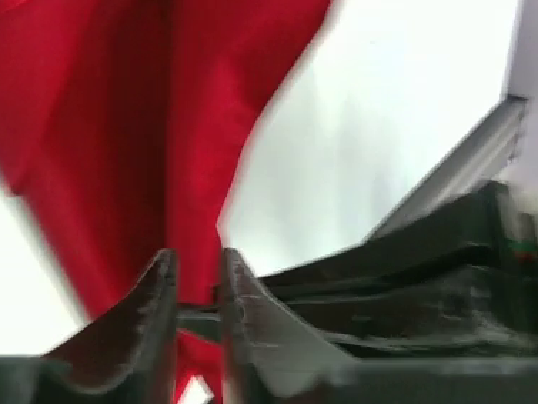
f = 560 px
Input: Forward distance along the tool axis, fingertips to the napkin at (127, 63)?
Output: approx. 7.4cm
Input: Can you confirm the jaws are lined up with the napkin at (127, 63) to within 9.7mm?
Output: no
